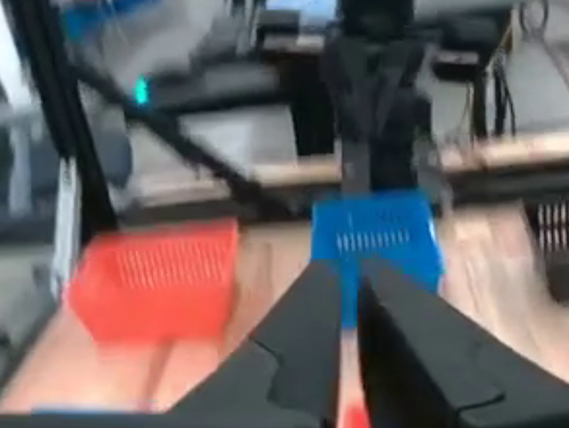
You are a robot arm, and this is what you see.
1. How far away does the point at column 113, row 205 sit from the point where this was shot? No need to be exact.
Somewhere near 81 centimeters.
2. How far away does the point at column 352, row 111 sit from the point where this was shot? No need to be exact.
Somewhere near 49 centimeters.
3. How far away does the point at column 369, row 205 sit from the point where this was shot? No need to be exact.
Somewhere near 62 centimeters.
4. How far away does the point at column 193, row 312 sit from the point where this was shot? No need to be exact.
Somewhere near 58 centimeters.
